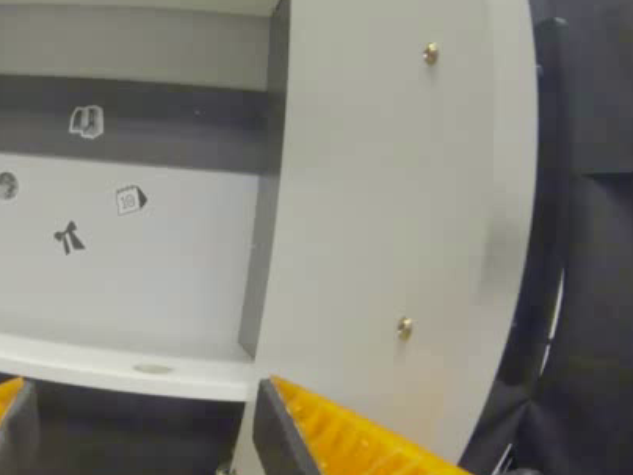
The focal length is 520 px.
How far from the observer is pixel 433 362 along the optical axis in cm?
12.4

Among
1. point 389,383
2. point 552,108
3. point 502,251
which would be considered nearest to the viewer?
point 502,251

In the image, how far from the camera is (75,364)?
0.385 metres

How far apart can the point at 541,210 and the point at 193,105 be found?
2.655ft

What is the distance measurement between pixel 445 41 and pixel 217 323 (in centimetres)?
56.7

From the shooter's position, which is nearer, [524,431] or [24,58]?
[24,58]

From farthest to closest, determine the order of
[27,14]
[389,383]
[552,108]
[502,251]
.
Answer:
[552,108] → [27,14] → [389,383] → [502,251]

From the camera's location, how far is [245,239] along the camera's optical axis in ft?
2.066

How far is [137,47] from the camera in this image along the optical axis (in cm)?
56.2

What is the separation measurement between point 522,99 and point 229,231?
54.4 cm

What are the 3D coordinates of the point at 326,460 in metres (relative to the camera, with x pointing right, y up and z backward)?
(0.006, -0.059, -0.110)

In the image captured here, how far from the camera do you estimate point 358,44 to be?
200mm

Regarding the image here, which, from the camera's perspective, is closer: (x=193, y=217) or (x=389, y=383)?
(x=389, y=383)

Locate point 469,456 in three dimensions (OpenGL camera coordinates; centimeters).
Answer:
(42.6, -60.5, -111.3)

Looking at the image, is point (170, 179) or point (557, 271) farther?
point (557, 271)

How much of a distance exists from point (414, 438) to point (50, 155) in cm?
59.1

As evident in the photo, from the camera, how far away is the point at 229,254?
0.629m

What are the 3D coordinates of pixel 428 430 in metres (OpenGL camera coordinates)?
(0.032, -0.054, -0.118)

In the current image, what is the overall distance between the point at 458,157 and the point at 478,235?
24mm

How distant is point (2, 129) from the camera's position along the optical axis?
53.4cm

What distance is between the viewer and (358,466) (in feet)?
0.345

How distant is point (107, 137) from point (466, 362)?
0.574m

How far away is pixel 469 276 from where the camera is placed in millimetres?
114
